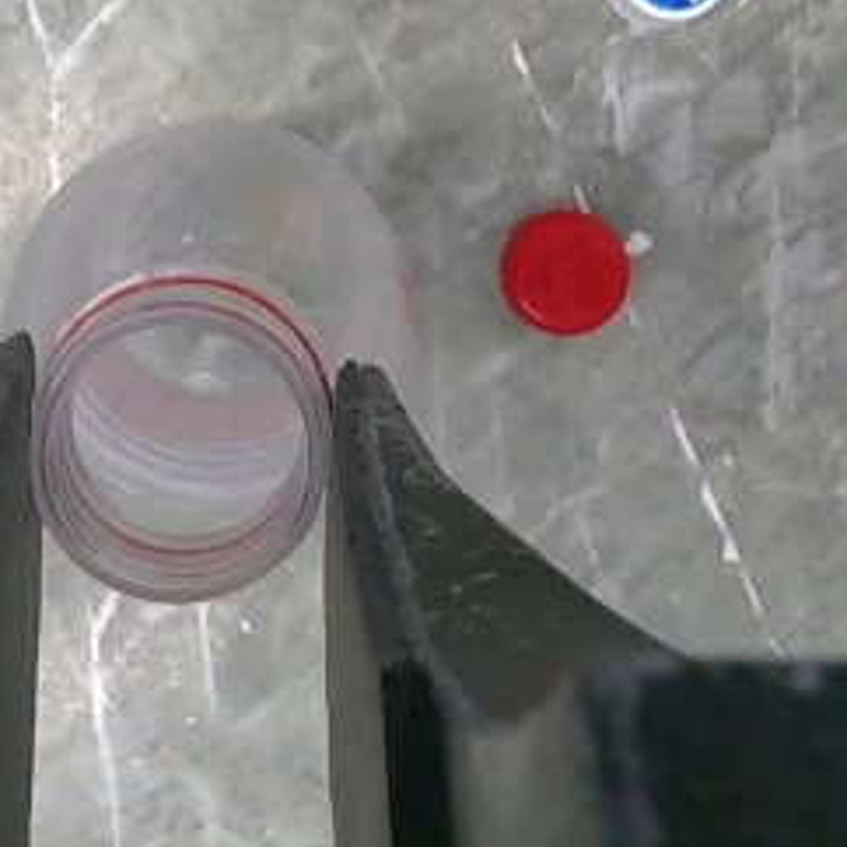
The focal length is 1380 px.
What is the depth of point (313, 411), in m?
0.133
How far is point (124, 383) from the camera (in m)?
0.133
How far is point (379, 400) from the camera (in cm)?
12.8
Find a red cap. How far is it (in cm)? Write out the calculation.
Pixel: (565, 278)
Opposite edges: (502, 249), (631, 292)
Apparent size = √((631 - 502)² + (292 - 249)²) = 136 px
Physical size ≈ 3.4 cm
Distance from the camera = focal length × physical size / apparent size = 1380 × 3.4 / 136 = 34.5 cm
